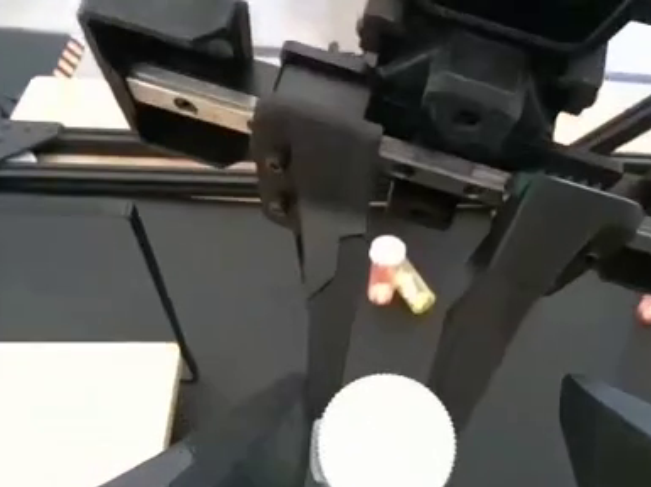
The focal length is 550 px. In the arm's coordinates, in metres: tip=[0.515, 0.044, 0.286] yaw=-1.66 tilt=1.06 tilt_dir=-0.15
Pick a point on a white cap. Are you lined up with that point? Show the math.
White cap: pixel (382, 443)
Where the gripper would land if it went straight down: (437, 405)
Offset right in the image ~ -0.010 m
Offset up in the image ~ -0.008 m
Image right, in the arm's axes = (cos(yaw), sin(yaw)) = (cos(-1.66), sin(-1.66)) = (-0.089, -0.996)
Image up, in the arm's axes = (-sin(yaw), cos(yaw)) = (0.996, -0.089)
Move = offset right * image right + offset up * image up = -0.010 * (-0.089, -0.996) + (-0.008) * (0.996, -0.089) = (-0.007, 0.011) m
Goal = tip + move = (0.515, 0.044) + (-0.007, 0.011) = (0.508, 0.055) m
Distance to move = sqrt((-0.007)**2 + 0.011**2) = 0.013 m
Lined up (within 0.02 m)? 0.013 < 0.02, so yes
